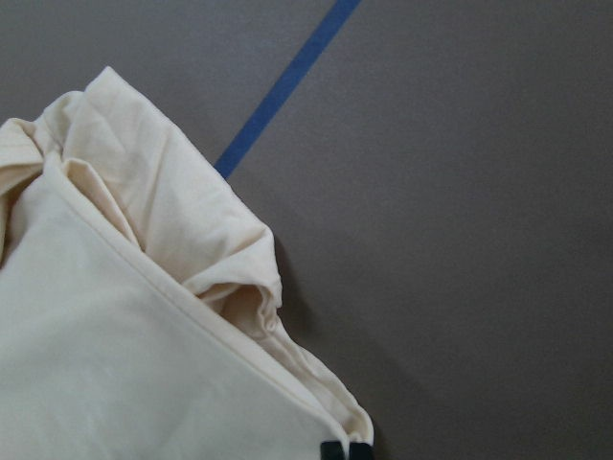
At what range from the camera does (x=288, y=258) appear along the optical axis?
189 mm

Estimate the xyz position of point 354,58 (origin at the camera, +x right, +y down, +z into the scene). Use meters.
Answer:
(0.021, -0.074, 0.194)

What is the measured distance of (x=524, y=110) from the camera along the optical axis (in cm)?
16.7

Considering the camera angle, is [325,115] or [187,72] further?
[187,72]

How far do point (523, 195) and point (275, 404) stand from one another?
11.8 centimetres

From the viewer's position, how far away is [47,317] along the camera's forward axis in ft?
0.613

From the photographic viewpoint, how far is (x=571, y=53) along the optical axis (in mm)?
165

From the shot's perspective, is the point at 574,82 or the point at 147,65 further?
the point at 147,65

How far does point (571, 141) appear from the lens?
0.160 m

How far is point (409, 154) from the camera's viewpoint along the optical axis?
17.9 cm

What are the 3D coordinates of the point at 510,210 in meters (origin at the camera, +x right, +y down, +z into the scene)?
(0.075, -0.007, 0.163)

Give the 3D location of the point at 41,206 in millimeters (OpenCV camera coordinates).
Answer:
(-123, -10, 204)

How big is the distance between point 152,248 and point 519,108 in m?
0.158

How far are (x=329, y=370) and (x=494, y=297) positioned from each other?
68mm

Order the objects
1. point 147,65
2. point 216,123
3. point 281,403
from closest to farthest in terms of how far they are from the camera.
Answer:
1. point 281,403
2. point 216,123
3. point 147,65

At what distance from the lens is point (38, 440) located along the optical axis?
0.615 ft

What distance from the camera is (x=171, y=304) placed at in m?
0.169

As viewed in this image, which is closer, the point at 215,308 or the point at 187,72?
the point at 215,308

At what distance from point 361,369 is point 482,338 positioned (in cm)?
4.6

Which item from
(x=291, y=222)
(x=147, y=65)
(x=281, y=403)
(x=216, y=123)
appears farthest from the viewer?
(x=147, y=65)

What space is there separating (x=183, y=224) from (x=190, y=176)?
23mm

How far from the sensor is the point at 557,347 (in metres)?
0.150

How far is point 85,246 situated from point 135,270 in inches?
1.16
